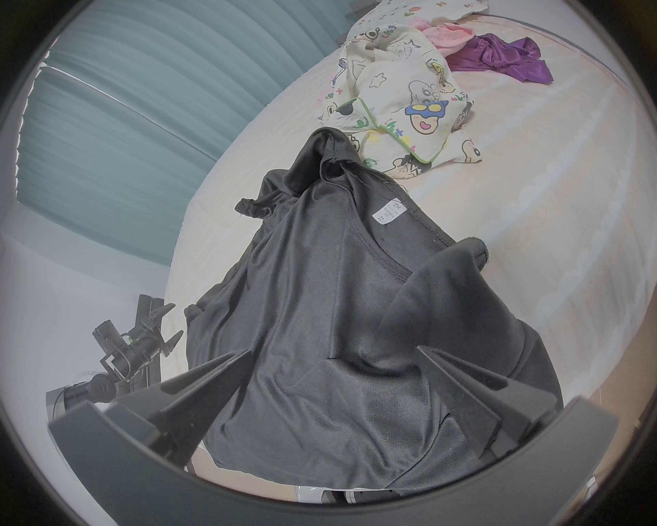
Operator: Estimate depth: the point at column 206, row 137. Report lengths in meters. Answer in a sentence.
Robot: The estimated depth of the point at column 206, row 137 from the camera is 1.046m.
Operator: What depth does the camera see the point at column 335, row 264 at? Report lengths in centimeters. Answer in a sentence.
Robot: The point at column 335, row 264 has a depth from the camera of 18.5cm.
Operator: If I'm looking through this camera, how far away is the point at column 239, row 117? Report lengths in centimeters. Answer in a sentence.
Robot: Measured from the camera, the point at column 239, row 117 is 102.8cm away.
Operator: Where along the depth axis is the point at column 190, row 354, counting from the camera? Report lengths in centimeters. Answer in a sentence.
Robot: In camera coordinates, the point at column 190, row 354 has a depth of 32.7cm.
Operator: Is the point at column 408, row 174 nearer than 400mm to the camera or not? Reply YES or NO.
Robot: YES
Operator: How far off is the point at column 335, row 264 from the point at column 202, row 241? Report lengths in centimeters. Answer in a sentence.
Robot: Taking depth into account, the point at column 202, row 241 and the point at column 335, row 264 are 54.6cm apart.
